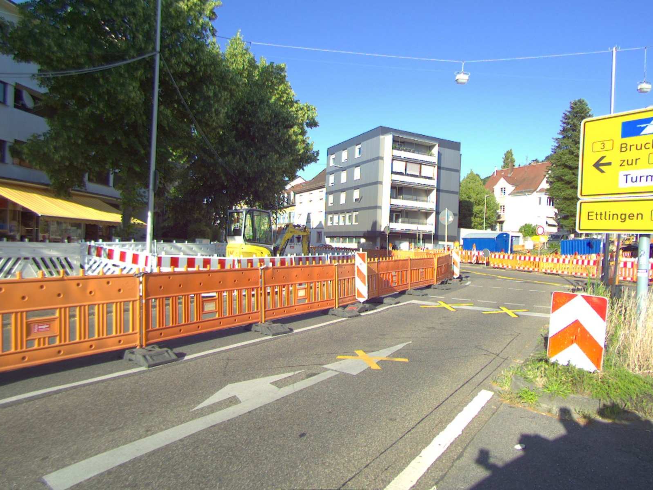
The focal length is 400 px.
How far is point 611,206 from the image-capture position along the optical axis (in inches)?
236

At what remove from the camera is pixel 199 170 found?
17097mm

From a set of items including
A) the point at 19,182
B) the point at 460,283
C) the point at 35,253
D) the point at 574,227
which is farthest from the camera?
the point at 19,182

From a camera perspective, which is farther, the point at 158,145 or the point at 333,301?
the point at 158,145

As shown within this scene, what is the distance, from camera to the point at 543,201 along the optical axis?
6513 cm

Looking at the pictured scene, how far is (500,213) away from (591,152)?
2710 inches

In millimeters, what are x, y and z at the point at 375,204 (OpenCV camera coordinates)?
(5741, -4554, 46924)

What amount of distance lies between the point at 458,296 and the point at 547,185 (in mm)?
63345

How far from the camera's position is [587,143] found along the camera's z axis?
6292 mm

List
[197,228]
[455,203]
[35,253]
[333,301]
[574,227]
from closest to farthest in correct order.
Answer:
[574,227]
[333,301]
[35,253]
[197,228]
[455,203]

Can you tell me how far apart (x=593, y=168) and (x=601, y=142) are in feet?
1.31

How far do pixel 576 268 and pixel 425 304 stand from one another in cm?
1679

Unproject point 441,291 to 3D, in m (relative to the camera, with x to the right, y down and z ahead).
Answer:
(3.52, 1.37, 12.24)

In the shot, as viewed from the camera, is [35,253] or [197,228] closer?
[35,253]

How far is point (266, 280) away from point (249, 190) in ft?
37.2

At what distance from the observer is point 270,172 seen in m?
16.8

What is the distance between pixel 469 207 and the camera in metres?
65.7

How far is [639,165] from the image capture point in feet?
18.9

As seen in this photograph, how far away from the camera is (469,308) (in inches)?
361

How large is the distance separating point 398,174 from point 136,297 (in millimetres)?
43758

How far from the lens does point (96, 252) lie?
991 cm

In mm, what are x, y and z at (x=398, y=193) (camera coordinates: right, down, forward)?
(8718, -5996, 48600)

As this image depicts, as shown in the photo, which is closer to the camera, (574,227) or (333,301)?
(574,227)
